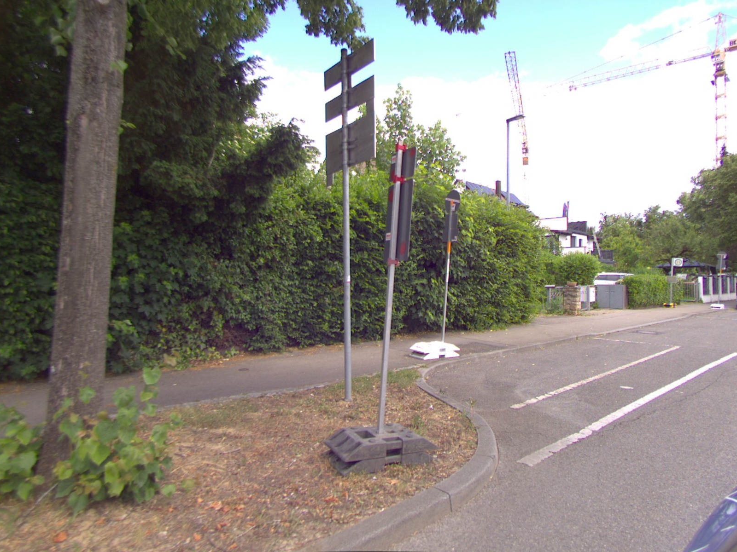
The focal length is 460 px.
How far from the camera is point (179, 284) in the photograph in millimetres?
7049

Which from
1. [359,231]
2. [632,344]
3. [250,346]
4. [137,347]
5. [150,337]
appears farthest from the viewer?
[632,344]

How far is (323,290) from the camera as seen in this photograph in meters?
8.75

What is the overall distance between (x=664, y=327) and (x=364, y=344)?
33.8 ft

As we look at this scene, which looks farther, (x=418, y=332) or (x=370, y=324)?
(x=418, y=332)

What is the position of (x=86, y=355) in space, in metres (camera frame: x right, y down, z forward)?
(-3.65, 0.99, 5.96)

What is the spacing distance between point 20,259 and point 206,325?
9.21 feet

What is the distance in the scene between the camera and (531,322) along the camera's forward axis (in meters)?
13.8

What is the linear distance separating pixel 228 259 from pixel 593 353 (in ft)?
23.4

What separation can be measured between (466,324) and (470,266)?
1.50 meters

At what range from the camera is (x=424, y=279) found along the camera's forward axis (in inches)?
399

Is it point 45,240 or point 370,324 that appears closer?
point 45,240

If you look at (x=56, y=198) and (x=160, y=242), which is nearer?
(x=56, y=198)

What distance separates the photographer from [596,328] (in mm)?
13075

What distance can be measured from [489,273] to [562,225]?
32.7m

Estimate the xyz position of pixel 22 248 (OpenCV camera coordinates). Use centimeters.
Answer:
(-424, -32, 565)

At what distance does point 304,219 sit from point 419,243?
9.67 ft

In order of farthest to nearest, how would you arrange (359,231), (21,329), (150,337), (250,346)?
1. (359,231)
2. (250,346)
3. (150,337)
4. (21,329)

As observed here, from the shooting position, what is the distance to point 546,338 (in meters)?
10.4

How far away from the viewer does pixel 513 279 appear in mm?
12580

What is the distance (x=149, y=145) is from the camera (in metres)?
5.63

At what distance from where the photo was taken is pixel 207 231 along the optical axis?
287 inches

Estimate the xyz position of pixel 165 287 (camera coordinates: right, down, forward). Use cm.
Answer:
(-289, 16, 652)
